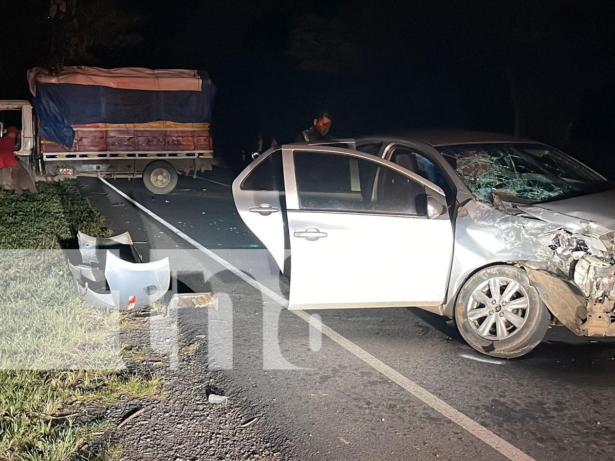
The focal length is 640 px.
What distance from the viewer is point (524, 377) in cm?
447

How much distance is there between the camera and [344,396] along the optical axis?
4174 mm

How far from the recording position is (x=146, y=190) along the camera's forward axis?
1484 centimetres

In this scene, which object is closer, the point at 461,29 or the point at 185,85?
the point at 185,85

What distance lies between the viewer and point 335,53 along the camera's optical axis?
2728 centimetres

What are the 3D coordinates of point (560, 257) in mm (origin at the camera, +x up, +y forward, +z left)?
(-195, 4494, -1805)

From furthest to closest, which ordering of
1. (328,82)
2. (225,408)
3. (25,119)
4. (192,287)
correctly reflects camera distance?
(328,82) > (25,119) > (192,287) > (225,408)

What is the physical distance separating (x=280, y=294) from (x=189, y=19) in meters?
34.3

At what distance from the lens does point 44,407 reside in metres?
3.79

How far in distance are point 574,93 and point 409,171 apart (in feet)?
39.3

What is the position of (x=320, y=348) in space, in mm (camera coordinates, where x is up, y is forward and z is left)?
(-927, 4981, -100)

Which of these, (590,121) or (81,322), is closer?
(81,322)

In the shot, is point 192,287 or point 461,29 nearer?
point 192,287

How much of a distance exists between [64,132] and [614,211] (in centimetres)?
1221

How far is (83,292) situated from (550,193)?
4125 millimetres

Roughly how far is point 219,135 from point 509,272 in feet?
77.7

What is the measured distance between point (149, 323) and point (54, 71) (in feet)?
36.2

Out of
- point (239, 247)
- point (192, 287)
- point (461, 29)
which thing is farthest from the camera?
point (461, 29)

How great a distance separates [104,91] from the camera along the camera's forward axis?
14.4 m

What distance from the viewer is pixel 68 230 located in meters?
8.60

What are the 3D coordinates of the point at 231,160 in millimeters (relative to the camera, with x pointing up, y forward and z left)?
(2636, 23937, 2871)

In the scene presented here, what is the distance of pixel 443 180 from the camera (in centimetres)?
546

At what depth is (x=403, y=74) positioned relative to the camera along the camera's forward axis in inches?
934
